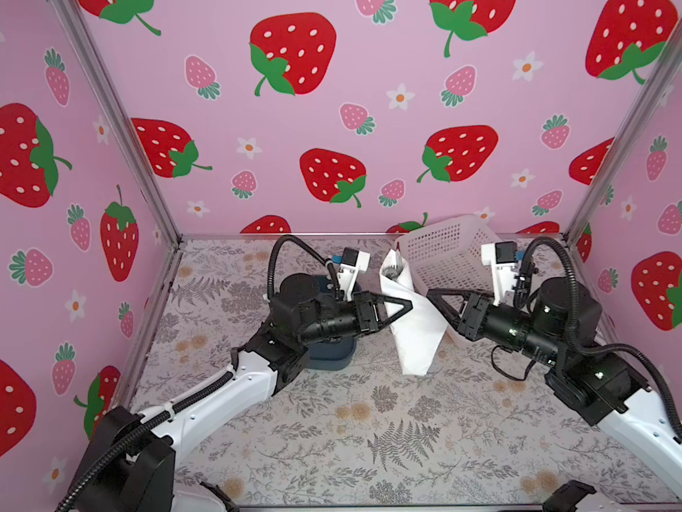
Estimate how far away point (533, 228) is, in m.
1.270
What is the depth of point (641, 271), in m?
0.979
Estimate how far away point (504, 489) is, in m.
0.808
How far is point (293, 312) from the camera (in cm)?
58.4
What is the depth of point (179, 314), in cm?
106.9
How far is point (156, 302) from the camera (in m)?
1.146
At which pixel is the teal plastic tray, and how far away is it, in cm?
(333, 354), 92.1 cm
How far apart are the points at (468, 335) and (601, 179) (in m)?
0.800
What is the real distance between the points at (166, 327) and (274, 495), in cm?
49.7
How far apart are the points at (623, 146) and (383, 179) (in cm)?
59.4
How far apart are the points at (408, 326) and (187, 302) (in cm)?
66.1
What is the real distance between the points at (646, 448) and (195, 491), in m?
0.571
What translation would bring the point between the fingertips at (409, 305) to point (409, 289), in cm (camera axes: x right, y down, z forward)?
0.0, -2.7, -0.5
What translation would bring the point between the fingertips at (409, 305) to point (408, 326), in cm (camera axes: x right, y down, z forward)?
-0.3, 3.5, -1.0
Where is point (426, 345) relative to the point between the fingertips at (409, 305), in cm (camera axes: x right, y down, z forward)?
2.6, 6.4, -1.8
